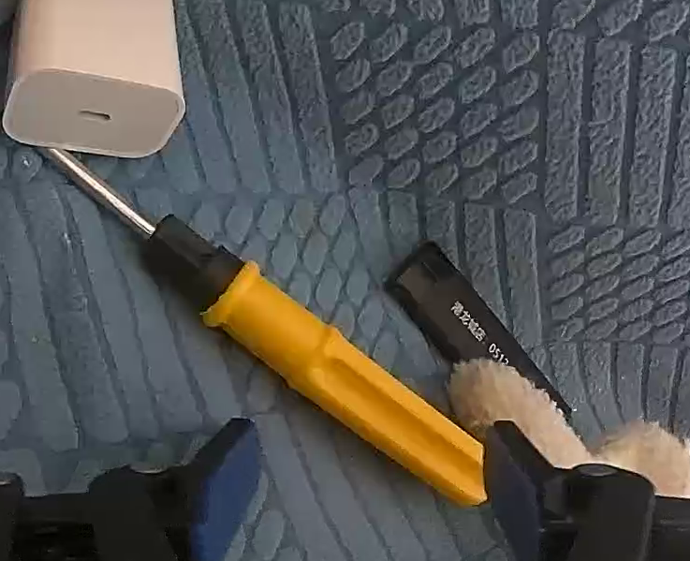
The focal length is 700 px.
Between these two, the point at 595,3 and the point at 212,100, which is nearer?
the point at 595,3

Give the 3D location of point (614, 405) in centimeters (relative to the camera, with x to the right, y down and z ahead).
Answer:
(10.8, 5.0, 26.6)

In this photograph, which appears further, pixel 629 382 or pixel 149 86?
pixel 629 382

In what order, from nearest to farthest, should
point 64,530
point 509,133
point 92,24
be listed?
point 64,530, point 92,24, point 509,133

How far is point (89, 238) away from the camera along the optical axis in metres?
0.169

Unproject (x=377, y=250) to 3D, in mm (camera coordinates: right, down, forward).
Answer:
(10, -10, 224)

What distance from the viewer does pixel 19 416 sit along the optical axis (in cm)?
14.6

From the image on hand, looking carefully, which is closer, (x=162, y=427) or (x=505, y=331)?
(x=162, y=427)

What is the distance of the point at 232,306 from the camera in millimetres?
174

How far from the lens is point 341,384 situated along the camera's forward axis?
182 millimetres

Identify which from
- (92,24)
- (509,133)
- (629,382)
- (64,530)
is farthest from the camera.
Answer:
(629,382)

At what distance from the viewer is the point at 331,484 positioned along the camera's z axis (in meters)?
0.188

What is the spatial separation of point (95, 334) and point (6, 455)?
0.122 feet

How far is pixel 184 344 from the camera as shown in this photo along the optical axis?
0.177m

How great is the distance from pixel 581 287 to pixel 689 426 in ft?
0.308

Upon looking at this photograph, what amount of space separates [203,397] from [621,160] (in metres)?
0.134

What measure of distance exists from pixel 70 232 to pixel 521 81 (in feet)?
0.413

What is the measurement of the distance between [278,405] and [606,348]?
132 millimetres

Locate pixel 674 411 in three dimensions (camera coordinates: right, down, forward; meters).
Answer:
(0.135, 0.054, 0.263)

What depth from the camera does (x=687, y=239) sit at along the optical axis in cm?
20.4

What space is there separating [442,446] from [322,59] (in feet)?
0.377

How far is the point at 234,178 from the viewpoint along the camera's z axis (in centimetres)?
19.9

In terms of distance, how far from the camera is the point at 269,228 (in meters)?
0.202
